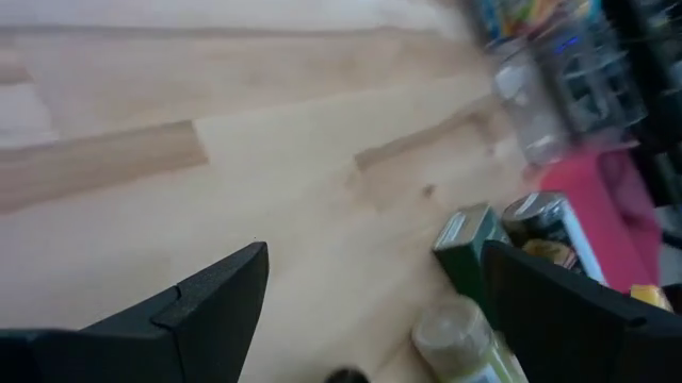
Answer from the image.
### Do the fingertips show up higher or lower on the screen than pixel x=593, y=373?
higher

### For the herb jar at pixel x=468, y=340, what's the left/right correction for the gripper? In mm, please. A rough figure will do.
right 58 millimeters

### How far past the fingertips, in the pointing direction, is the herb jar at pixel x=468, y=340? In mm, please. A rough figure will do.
54 millimeters

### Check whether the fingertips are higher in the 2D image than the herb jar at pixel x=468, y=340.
yes

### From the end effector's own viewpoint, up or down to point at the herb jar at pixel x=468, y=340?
down

